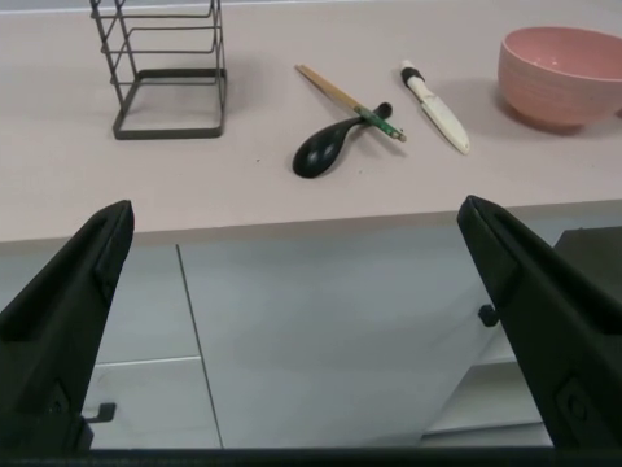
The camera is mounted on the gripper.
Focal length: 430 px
Subtracting the depth of the surface at (324, 323) from that of the surface at (456, 56) gives 151 mm.
Between the surface at (441, 83) and the surface at (228, 428), the one that lies farther from the camera is the surface at (228, 428).
In camera coordinates, the surface at (393, 406) has a depth of 700 mm.
The z-distance from the camera to the surface at (65, 301) is 82 mm.
The vector from the surface at (289, 135) to the surface at (441, 83) has a length of 241 mm.
From the lens, the surface at (289, 135) is about 448 mm away.
